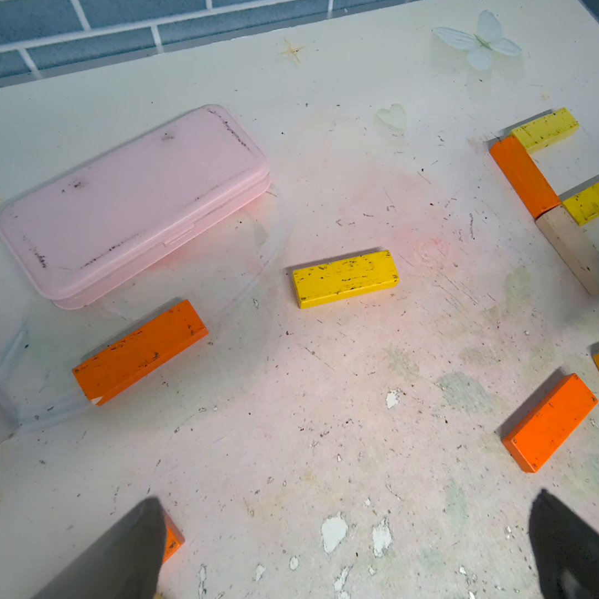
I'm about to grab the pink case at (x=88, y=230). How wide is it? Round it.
Maybe 9 centimeters.

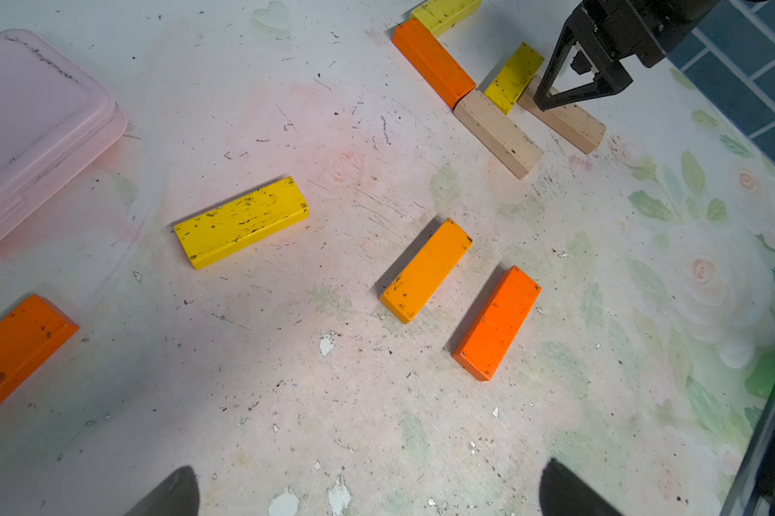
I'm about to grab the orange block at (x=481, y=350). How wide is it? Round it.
Maybe 3 centimeters.

